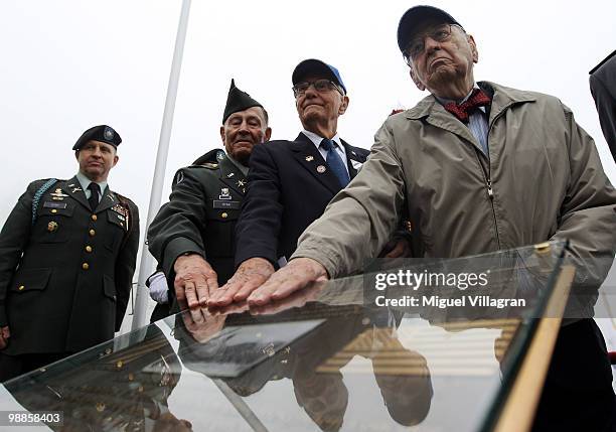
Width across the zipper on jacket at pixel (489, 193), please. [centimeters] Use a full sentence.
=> The zipper on jacket at pixel (489, 193) measures 1.4 centimeters across.
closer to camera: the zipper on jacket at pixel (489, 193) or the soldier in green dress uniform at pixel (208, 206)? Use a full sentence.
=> In the comparison between the zipper on jacket at pixel (489, 193) and the soldier in green dress uniform at pixel (208, 206), the closer to the camera is the zipper on jacket.
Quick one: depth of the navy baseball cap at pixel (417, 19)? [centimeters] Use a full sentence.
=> The navy baseball cap at pixel (417, 19) has a depth from the camera of 164.7 centimeters.
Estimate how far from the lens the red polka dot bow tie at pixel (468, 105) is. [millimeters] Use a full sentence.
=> The distance between the lens and the red polka dot bow tie at pixel (468, 105) is 1516 millimeters.
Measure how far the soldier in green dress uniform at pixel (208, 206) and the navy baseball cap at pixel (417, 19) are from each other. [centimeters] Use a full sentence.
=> The estimated distance from the navy baseball cap at pixel (417, 19) to the soldier in green dress uniform at pixel (208, 206) is 82.3 centimeters.
